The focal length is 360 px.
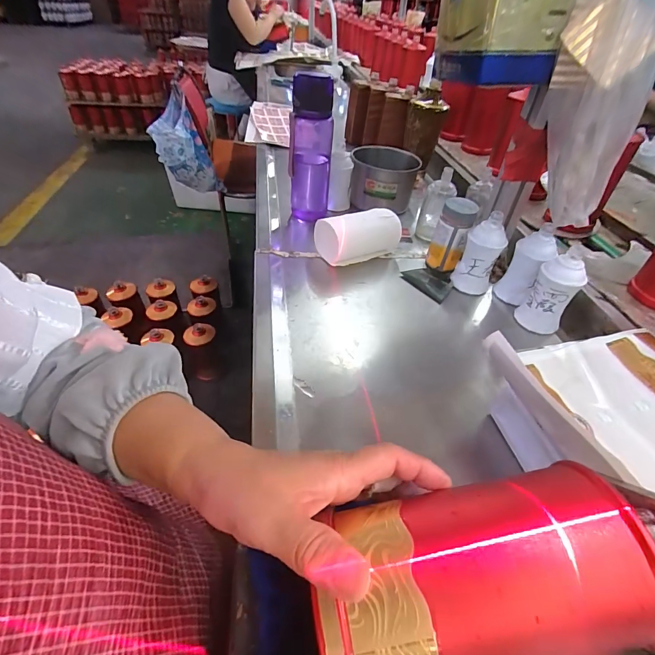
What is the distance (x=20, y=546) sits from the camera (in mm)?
153

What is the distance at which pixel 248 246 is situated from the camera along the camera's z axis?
188.9cm

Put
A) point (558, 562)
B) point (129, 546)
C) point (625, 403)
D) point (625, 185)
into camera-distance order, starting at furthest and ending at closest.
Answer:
point (625, 185)
point (625, 403)
point (129, 546)
point (558, 562)

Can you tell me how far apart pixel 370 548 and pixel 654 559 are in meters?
0.134

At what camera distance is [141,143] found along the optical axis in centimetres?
241.2

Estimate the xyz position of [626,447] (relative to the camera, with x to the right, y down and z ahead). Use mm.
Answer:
(273, 110, 326)

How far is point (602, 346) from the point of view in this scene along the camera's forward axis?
0.399m

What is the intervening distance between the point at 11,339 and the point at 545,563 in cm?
31.0

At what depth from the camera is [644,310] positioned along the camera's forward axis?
1.688 ft

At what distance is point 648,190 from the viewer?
901 mm

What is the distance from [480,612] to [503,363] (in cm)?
19.4

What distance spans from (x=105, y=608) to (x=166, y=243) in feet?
5.743

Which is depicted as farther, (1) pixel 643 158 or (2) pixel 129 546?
(1) pixel 643 158

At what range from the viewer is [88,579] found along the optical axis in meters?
0.175

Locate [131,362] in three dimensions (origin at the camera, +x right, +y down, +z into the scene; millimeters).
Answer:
(-138, 25, 257)

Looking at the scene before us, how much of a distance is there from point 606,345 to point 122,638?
49.2 centimetres

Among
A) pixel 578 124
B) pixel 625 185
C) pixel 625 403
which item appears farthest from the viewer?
pixel 625 185

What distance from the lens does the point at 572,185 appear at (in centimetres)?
41.4

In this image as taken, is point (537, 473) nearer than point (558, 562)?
No

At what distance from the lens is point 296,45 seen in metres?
2.071

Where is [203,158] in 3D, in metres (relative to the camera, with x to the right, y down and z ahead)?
(-0.429, -0.584, 1.272)

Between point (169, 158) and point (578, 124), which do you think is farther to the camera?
point (169, 158)

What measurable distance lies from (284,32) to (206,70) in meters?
0.497
